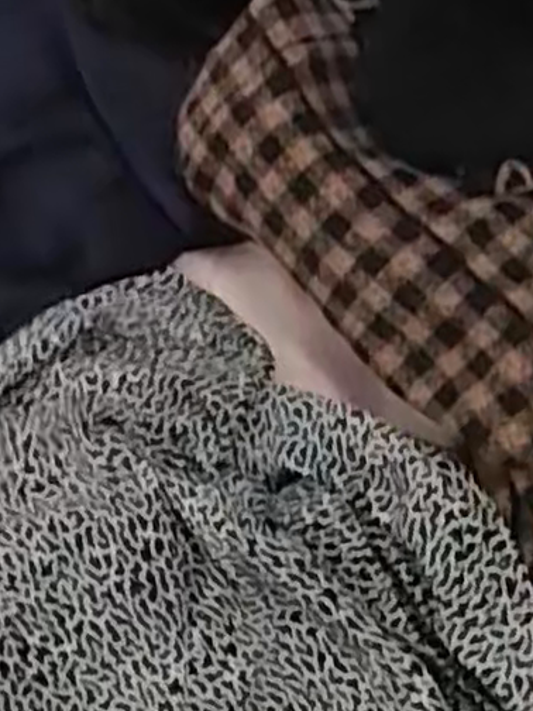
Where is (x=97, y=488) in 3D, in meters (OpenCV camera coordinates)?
(-0.089, 0.071, 0.539)

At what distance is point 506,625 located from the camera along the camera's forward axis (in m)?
0.472

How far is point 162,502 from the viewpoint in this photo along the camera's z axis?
517mm

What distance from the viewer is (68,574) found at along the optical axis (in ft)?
1.664

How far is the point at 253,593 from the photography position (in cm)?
51.6

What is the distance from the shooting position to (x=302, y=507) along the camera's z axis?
0.528 meters

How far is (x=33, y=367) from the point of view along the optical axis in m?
0.564

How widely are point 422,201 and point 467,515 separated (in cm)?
16.0

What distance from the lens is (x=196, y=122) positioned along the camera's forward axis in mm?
572

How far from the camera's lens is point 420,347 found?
20.50 inches

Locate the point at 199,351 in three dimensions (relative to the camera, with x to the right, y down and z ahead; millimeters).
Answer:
(-37, 0, 584)

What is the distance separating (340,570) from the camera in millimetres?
502

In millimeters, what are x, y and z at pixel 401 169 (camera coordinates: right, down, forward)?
(70, -92, 547)
